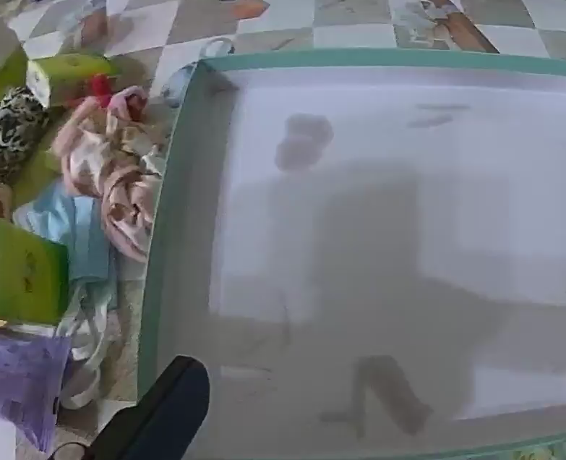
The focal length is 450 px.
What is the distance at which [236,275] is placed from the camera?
0.752 ft

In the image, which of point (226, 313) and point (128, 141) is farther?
point (128, 141)

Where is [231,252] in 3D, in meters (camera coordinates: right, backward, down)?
(-0.028, -0.236, 0.012)

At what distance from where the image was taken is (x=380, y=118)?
26.8 cm

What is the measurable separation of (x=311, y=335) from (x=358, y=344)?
0.023 m

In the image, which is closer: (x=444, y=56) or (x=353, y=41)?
(x=444, y=56)

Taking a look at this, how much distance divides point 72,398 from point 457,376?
0.199 m

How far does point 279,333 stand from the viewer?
0.212 m

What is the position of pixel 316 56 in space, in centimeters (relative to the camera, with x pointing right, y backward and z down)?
(1.8, -27.0, -11.1)

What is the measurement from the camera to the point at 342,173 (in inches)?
9.88

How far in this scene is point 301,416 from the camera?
0.192 meters

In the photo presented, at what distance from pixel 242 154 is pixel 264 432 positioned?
0.158 meters

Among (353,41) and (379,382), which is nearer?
(379,382)

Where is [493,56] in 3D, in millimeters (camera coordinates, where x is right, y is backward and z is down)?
(134, -255, -117)

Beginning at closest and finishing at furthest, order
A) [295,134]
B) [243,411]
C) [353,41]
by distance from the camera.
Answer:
[243,411]
[295,134]
[353,41]

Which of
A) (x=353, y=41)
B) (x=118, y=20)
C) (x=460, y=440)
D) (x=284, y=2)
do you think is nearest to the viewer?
(x=460, y=440)

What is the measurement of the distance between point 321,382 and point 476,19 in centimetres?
30.3

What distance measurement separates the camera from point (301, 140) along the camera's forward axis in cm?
26.7

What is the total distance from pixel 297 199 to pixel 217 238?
4.9 centimetres

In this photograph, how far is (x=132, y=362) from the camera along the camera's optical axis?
22.0cm

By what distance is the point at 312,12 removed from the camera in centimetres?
33.3

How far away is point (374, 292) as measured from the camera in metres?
0.215

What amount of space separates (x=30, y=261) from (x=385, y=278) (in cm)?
18.8
